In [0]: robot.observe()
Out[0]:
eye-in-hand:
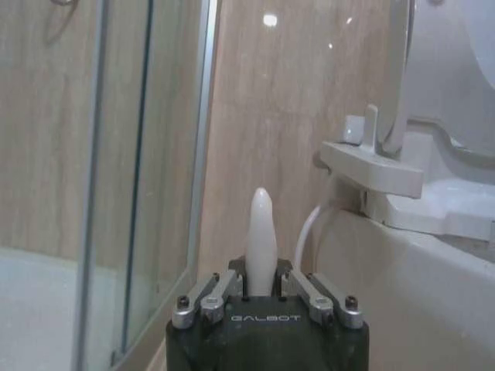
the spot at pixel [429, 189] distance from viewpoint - 450 mm
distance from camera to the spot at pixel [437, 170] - 459 mm
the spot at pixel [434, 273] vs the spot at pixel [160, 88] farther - the spot at pixel [160, 88]
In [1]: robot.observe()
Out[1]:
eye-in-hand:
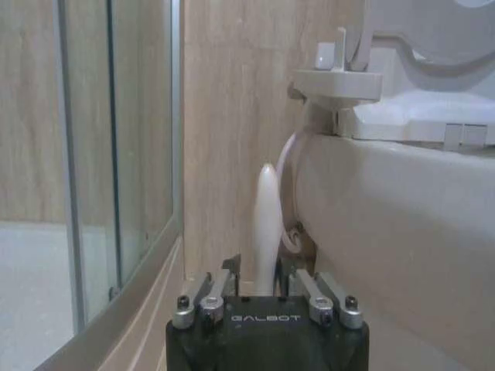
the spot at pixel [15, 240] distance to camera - 743 mm
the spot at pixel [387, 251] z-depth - 354 mm
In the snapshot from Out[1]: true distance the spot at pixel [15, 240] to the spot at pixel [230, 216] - 632 mm
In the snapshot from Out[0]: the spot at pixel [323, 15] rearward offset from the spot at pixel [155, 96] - 293 mm
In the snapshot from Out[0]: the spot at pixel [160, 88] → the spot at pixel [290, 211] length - 468 mm
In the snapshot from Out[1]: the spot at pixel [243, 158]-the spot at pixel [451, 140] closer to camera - the spot at pixel [451, 140]
